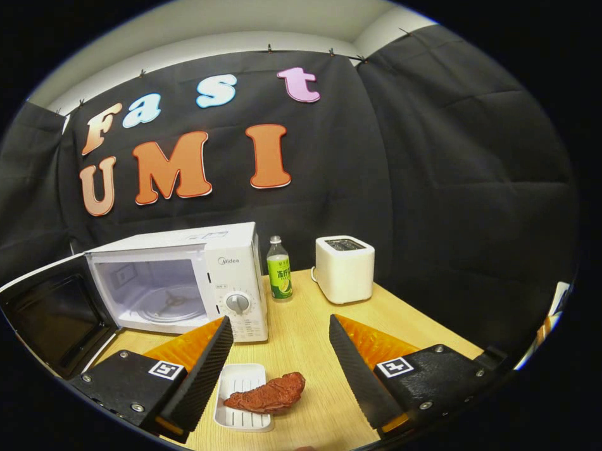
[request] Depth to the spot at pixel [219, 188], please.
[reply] Around 75.2 centimeters
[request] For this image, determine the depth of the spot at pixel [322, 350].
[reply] Around 31.3 centimeters
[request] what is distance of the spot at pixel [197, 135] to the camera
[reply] Around 68.9 centimeters
